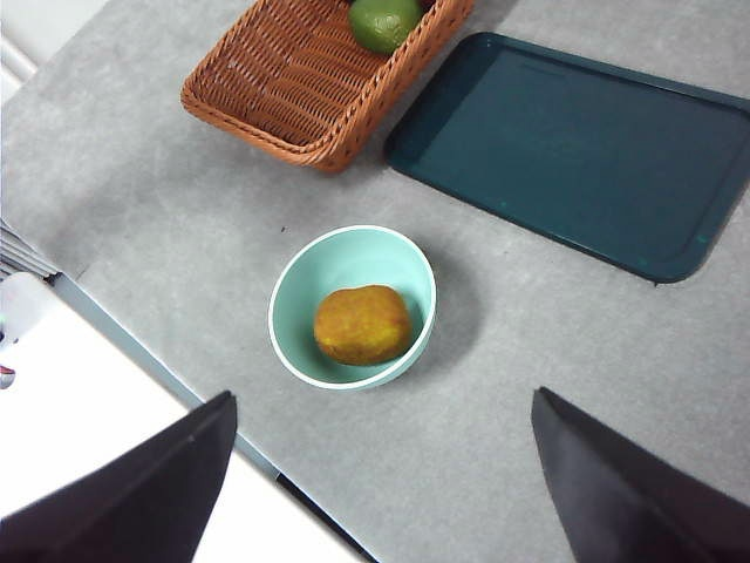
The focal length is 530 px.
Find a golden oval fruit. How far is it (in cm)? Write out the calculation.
Pixel: (361, 325)
Opposite edges: (314, 333), (409, 319)
Apparent size = √((409 − 314)² + (333 − 319)²) = 96 px
True size ≈ 6.7 cm
Distance = focal length × true size ÷ apparent size = 530 × 6.7 ÷ 96 = 37.0 cm
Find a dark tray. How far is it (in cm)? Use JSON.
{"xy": [574, 146], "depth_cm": 42.0}
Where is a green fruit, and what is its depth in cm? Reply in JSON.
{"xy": [386, 19], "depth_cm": 46.5}
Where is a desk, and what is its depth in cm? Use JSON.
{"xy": [177, 224], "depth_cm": 50.9}
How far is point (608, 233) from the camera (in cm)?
38.0
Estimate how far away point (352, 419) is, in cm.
38.1
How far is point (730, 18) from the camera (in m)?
0.434
